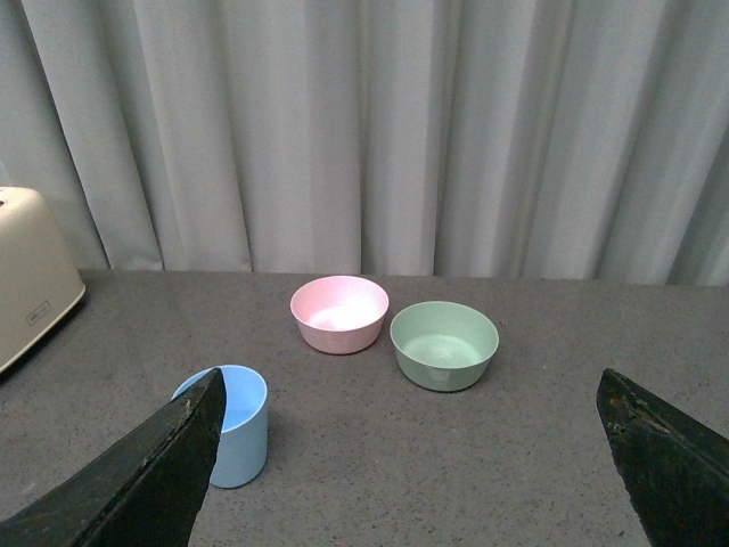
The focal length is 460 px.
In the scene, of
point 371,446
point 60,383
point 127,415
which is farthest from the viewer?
point 60,383

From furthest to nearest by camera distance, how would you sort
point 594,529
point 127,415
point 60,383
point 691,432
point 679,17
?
point 679,17 > point 60,383 > point 127,415 > point 594,529 > point 691,432

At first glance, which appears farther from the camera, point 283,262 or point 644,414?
point 283,262

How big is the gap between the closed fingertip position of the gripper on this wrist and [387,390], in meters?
0.400

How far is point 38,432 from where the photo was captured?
1.452 feet

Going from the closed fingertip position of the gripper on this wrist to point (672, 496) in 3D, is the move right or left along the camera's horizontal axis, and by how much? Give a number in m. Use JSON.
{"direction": "right", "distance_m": 0.046}

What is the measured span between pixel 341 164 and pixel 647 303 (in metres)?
0.472

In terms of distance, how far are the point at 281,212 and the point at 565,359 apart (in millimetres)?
428

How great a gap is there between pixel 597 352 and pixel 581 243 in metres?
0.206

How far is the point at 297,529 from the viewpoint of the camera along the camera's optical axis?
0.357 metres

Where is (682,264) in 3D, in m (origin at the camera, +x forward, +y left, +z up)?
(0.708, -0.501, 0.022)

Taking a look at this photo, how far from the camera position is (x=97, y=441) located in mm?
432

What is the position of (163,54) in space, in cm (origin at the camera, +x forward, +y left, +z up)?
(52.5, 23.6, 26.3)

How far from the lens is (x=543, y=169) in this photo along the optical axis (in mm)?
663

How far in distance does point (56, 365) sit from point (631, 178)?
2.627ft

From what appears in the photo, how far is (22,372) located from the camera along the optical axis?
51.6cm

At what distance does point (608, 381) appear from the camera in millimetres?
97

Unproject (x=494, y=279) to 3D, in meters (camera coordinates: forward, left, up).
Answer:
(0.693, -0.198, -0.001)

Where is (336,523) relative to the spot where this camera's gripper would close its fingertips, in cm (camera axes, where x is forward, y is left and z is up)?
(26.1, 3.1, -17.3)

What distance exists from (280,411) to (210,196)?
334 mm

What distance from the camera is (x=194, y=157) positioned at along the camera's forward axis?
23.69 inches

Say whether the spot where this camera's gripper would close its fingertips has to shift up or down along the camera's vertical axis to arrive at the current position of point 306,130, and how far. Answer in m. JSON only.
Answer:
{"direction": "up", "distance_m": 0.216}

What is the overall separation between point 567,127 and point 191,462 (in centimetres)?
66.8

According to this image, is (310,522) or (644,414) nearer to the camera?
(644,414)

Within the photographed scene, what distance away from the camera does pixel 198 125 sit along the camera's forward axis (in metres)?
0.579

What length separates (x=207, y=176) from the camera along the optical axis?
0.619 metres

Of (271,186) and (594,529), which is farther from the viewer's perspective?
(271,186)
